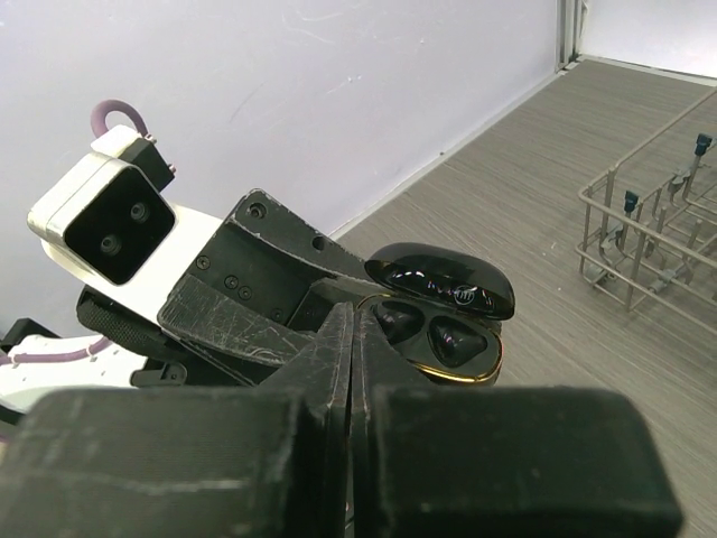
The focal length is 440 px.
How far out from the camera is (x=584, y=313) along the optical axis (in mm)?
473

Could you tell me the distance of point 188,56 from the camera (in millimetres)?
499

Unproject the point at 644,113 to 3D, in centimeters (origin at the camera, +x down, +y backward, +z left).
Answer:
(-22.5, -63.1, -41.4)

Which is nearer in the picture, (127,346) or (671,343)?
(127,346)

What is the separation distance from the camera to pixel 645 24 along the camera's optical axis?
0.69m

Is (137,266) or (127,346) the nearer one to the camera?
(137,266)

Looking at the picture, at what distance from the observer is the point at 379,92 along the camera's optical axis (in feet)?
2.16

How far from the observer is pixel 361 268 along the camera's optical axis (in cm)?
18.1

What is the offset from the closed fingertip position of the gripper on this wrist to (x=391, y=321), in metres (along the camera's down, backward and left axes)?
(0.000, -0.001, -0.013)

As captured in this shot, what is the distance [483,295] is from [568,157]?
0.57 metres

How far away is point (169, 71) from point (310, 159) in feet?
0.74

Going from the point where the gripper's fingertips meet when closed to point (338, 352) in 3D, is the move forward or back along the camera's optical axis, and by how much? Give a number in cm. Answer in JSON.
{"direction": "back", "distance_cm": 4.8}

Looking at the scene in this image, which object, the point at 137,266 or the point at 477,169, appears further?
the point at 477,169

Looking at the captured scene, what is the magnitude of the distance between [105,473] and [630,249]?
0.58 meters

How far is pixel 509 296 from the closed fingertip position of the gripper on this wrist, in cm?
5.2

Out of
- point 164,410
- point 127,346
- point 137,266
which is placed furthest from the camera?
point 127,346

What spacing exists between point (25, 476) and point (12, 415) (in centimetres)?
47.1

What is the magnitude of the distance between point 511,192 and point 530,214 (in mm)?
52

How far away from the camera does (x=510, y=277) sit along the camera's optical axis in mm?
532

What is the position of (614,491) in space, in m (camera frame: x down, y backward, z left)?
(0.015, -0.029, -0.017)

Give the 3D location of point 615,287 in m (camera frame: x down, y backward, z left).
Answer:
(0.021, -0.478, -0.280)

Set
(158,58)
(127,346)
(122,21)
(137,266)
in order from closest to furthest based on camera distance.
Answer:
(137,266) < (127,346) < (122,21) < (158,58)

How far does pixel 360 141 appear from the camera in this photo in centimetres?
68.6

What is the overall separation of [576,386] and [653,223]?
0.747 ft

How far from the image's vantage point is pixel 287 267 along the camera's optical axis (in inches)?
7.87

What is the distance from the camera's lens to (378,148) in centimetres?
71.1

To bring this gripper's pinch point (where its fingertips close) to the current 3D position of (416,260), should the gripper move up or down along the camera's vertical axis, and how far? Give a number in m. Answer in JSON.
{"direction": "up", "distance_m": 0.021}
